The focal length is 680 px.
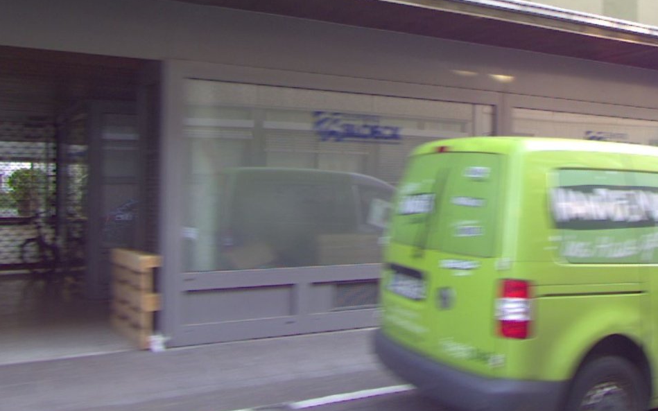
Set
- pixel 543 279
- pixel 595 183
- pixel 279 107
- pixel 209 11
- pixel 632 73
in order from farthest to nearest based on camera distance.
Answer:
pixel 632 73
pixel 279 107
pixel 209 11
pixel 595 183
pixel 543 279

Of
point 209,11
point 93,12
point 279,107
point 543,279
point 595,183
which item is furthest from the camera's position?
point 279,107

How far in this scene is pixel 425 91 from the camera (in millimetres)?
7322

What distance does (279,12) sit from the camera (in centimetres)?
667

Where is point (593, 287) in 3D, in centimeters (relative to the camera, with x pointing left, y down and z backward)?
(-146, 44, -364)

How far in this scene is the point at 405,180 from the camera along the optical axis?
437 cm

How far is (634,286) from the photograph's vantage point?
385 cm

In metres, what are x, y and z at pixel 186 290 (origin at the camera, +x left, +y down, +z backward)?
(1.27, 0.73, -6.44)

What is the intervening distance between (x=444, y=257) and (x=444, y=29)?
168 inches

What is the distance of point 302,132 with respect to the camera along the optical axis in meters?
6.86

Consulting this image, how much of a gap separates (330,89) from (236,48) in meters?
1.06

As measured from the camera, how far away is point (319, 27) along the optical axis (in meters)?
6.84

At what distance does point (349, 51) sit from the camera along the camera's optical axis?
6963 mm

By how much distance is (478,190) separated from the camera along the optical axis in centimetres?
371

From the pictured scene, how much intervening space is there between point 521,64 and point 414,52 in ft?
4.88

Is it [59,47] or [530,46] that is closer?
[59,47]

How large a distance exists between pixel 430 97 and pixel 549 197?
3993 millimetres

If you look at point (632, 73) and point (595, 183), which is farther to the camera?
point (632, 73)

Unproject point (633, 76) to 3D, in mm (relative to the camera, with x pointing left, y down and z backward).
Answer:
(-4063, -1660, -8664)

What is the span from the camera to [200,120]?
21.4 feet

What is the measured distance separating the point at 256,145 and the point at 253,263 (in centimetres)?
109

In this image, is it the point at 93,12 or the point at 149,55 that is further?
the point at 149,55

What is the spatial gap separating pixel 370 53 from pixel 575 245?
399cm
